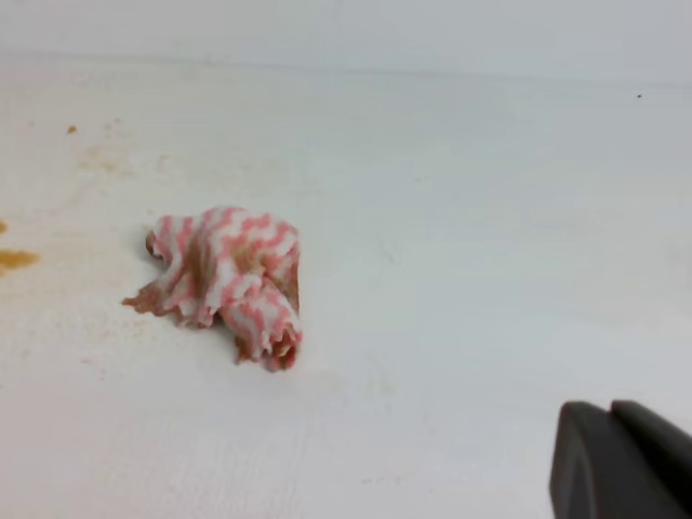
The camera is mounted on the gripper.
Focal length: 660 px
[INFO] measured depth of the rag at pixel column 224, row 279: 35.2 cm
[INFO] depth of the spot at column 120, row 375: 33.5 cm
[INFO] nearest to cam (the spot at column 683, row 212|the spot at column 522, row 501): the spot at column 522, row 501
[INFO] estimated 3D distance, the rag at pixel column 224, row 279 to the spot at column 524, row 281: 18.3 cm
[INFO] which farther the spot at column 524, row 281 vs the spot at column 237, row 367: the spot at column 524, row 281
